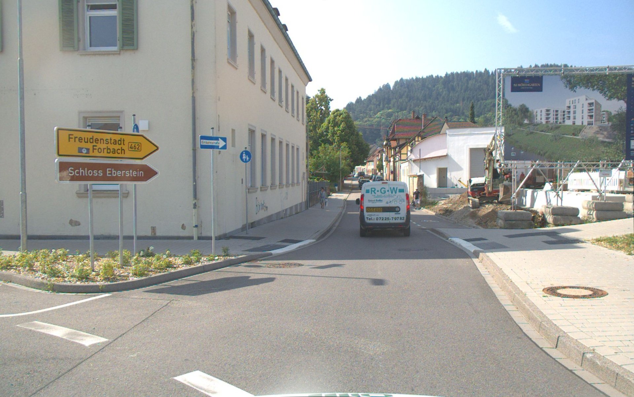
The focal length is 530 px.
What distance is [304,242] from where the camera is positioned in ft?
52.2

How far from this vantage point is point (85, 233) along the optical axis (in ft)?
53.4

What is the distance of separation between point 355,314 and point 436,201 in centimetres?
3908

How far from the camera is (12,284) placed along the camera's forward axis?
29.1 ft

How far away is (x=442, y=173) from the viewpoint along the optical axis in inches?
2328

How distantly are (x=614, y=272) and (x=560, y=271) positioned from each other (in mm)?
752

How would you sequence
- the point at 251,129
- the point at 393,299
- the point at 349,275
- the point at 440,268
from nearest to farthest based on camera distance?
1. the point at 393,299
2. the point at 349,275
3. the point at 440,268
4. the point at 251,129

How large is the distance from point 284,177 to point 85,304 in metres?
21.7

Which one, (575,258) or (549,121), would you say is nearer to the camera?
(575,258)

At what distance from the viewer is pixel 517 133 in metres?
19.8

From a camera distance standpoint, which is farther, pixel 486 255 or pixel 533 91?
pixel 533 91

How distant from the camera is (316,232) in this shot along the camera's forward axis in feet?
61.8

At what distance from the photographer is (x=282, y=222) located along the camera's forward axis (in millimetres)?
24127

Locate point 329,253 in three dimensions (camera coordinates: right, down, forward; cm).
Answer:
(17, 137, 1317)

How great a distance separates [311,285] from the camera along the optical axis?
8.71 meters

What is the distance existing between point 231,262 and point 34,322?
5.43 metres

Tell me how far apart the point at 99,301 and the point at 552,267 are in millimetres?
7175

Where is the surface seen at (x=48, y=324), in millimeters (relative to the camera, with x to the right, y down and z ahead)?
(-3180, 1424, 6195)

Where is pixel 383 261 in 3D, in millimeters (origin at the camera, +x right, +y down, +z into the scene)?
(1307, 1345, 11354)

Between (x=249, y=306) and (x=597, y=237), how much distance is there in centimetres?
990

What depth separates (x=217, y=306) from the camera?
713cm

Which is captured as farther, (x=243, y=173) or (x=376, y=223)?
(x=243, y=173)

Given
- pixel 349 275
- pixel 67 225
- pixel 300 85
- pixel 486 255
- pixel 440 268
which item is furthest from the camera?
pixel 300 85
